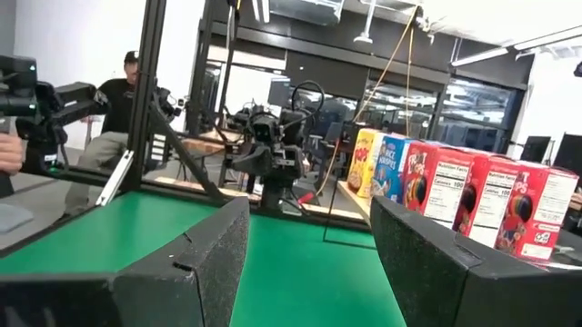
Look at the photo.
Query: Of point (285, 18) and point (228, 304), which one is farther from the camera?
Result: point (285, 18)
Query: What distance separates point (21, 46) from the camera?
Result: I'd say 3.10 meters.
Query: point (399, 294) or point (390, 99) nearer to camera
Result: Point (399, 294), it seems.
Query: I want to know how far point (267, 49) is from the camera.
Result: It's about 4.38 meters away.
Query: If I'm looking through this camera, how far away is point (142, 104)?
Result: I'd estimate 0.73 meters.
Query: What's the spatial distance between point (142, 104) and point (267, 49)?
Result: Close to 3.96 meters.
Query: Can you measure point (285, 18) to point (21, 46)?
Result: Somewhere around 3.20 meters.
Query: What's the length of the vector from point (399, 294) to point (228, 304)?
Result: They're about 0.05 meters apart.
